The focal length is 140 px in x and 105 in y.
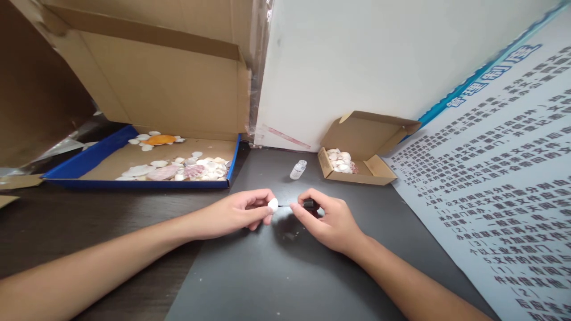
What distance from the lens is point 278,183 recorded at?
0.319m

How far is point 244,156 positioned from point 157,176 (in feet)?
0.582

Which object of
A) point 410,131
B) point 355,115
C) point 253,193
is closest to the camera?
point 253,193

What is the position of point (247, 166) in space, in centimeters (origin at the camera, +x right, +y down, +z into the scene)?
(-8.2, 2.4, 33.9)

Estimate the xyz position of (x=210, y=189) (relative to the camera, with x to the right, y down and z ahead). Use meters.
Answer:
(-0.139, 0.079, 0.276)

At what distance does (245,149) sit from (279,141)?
0.099 meters

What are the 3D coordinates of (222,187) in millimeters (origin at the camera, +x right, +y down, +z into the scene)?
(-117, 75, 278)

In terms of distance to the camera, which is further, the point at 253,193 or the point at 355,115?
the point at 355,115

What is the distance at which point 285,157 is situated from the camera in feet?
1.297

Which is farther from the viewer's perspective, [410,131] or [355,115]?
[410,131]

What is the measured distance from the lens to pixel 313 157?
42.2 cm

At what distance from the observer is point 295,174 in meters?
0.314

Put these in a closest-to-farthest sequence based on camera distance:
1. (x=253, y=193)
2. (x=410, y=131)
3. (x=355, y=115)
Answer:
1. (x=253, y=193)
2. (x=355, y=115)
3. (x=410, y=131)

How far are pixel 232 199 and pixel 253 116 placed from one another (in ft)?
0.831

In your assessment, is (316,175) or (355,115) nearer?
(355,115)

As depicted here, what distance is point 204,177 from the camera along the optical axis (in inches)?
10.10

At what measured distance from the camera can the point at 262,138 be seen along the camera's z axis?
1.239 ft

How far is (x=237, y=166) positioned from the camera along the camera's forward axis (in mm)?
334

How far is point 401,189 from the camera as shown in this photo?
357mm

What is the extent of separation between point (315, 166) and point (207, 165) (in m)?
0.266

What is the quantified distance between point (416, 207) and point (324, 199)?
0.284 metres

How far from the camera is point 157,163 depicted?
0.979 ft

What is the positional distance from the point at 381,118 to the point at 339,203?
0.881 feet
